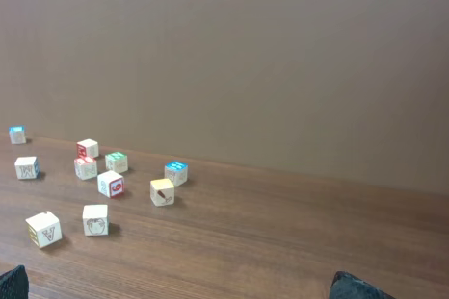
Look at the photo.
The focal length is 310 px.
**Question:** will need to grip the cream cube at <43, 222>, how wide is it
(in mm) A rough figure will do.
**Answer:** 36 mm

